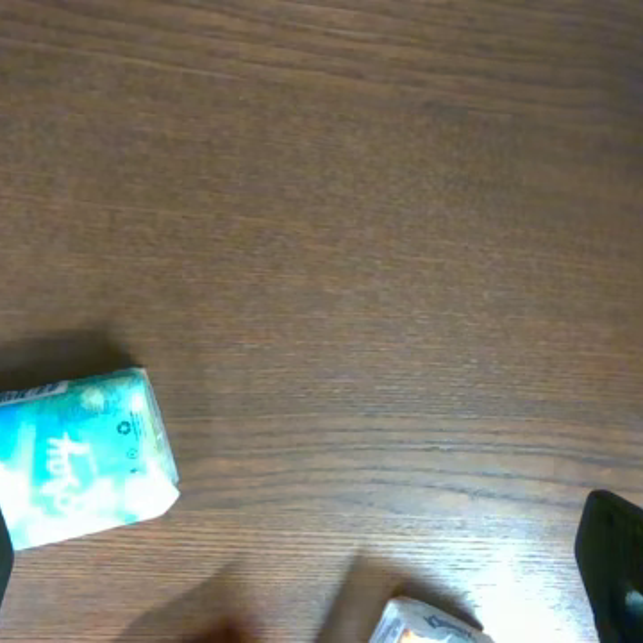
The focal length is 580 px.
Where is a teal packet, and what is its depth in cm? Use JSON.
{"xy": [56, 447], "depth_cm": 19.5}
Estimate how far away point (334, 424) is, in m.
0.238
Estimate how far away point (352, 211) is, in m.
0.230
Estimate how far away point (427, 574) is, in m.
0.250
